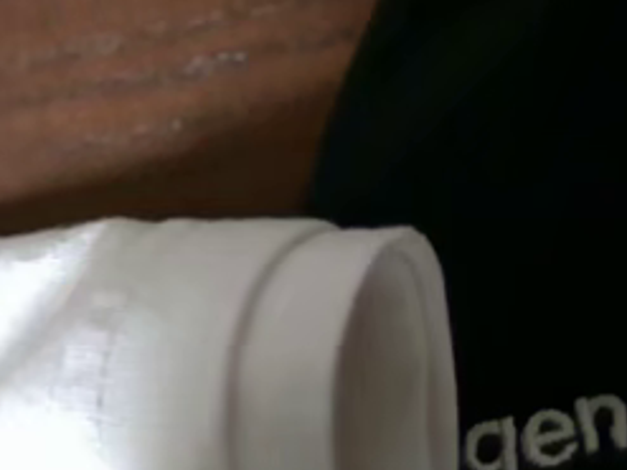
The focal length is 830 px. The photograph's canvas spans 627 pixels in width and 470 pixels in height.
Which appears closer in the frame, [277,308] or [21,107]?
[277,308]

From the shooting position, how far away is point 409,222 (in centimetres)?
9.7

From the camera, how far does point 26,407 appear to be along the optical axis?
0.306 feet

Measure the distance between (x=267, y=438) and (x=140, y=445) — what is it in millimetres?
14

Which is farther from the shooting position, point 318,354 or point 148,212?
point 148,212

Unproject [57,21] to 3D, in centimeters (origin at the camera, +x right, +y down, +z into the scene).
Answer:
(-3.2, -2.7, 11.0)

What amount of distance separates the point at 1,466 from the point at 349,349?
0.049 meters

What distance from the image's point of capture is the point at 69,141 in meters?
0.112

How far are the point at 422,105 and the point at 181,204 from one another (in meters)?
0.034

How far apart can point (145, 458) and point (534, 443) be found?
43mm

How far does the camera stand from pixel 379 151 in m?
0.098

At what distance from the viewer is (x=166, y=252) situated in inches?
3.63

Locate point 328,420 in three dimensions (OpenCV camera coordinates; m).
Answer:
(0.001, 0.017, 0.076)

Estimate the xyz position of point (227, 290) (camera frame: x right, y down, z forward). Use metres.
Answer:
(-0.009, 0.006, 0.084)

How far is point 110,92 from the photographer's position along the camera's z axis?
109 millimetres

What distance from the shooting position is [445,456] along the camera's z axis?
8.7cm

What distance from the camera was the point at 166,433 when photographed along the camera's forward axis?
81 millimetres

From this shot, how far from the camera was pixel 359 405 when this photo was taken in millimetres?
82

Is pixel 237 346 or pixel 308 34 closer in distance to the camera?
pixel 237 346
